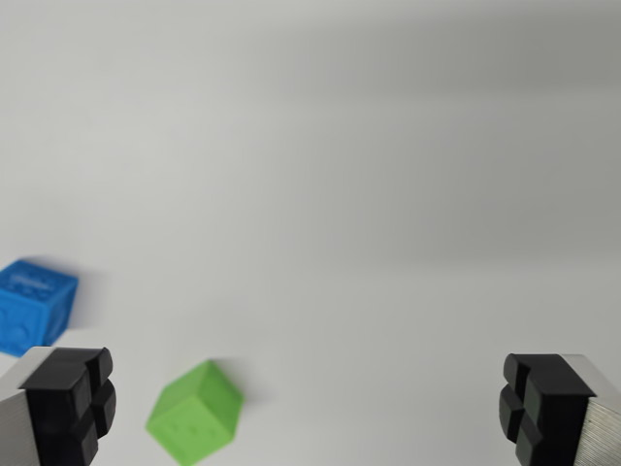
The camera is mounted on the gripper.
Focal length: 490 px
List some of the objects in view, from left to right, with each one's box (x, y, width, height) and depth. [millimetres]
blue cube: [0, 260, 78, 96], 378 mm
green cube: [147, 361, 97, 105], 407 mm

